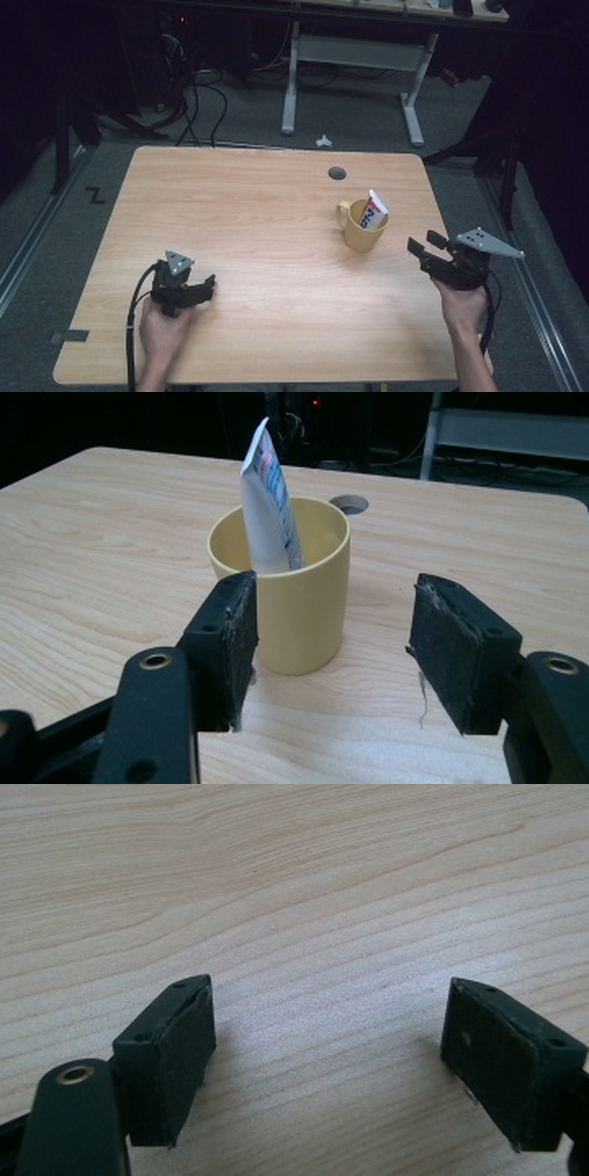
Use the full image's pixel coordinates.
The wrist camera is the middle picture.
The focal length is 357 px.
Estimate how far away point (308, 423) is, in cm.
181.5
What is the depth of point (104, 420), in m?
1.24
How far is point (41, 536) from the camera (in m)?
0.44
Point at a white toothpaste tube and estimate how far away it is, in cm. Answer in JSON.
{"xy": [267, 497], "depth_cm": 16.2}
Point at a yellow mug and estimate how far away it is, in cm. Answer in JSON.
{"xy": [296, 612], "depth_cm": 20.3}
